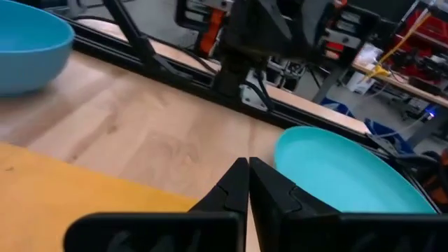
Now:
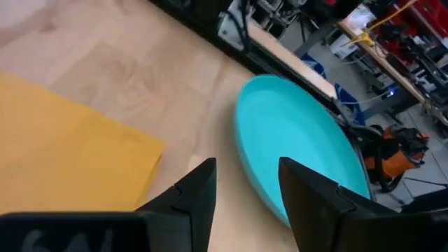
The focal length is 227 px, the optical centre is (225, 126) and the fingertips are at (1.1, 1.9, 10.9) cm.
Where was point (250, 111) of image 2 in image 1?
[289, 162]
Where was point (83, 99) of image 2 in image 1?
[145, 181]
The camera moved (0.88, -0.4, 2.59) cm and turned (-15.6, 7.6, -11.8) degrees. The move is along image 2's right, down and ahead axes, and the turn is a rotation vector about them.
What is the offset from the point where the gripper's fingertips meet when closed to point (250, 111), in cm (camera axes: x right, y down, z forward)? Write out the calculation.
In image 1: (289, 162)
Lens distortion: small
Corrected for the turn = (289, 162) rotated by (15.6, -7.6, 11.8) degrees = (255, 109)
Shift in x = 255 - 250 = 5 px, too small to triangulate
Depth ≈ 31.6 cm
Right of the camera = (x - centre x) × depth / focal length = (250 - 225) × 31.6 / 227 = 3.5 cm
Down from the camera = (y - centre y) × depth / focal length = (111 - 126) × 31.6 / 227 = -2.1 cm
From the fingertips = (right, down, depth) - fingertips = (3.5, -2.1, 31.6) - (1.1, 1.9, 10.9) = (2.4, -4.0, 20.7) cm
Would the fingertips close on that exact spot? no
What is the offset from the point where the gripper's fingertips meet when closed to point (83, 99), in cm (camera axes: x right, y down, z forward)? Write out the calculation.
In image 1: (145, 181)
Lens distortion: small
Corrected for the turn = (145, 181) rotated by (15.6, -7.6, 11.8) degrees = (108, 99)
Shift in x = 108 - 83 = 25 px
Pixels from centre = 108 - 225 = -117 px
Depth = (focal length × move right - pixels from centre × move ahead) / shift = (227 × 0.88 - (-117) × 2.59) / 25 = (199.76 - (-303.03)) / 25 = 502.79 / 25 = 20.1 cm
Right of the camera = (x - centre x) × depth / focal length = (83 - 225) × 20.1 / 227 = -12.6 cm
Down from the camera = (y - centre y) × depth / focal length = (99 - 126) × 20.1 / 227 = -2.4 cm
From the fingertips = (right, down, depth) - fingertips = (-12.6, -2.4, 20.1) - (1.1, 1.9, 10.9) = (-13.7, -4.3, 9.2) cm
Would the fingertips close on that exact spot? no
